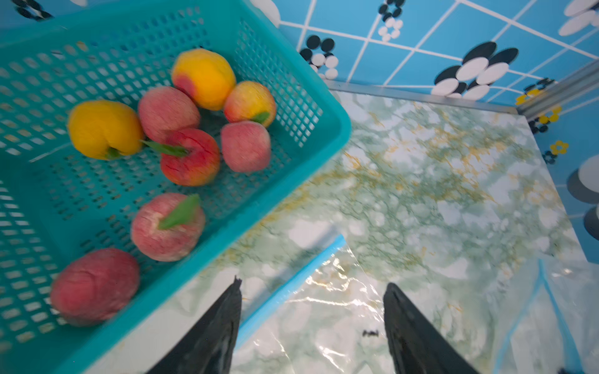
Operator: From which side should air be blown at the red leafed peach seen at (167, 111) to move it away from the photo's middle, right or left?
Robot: right
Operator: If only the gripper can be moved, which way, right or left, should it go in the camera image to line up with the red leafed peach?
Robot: left
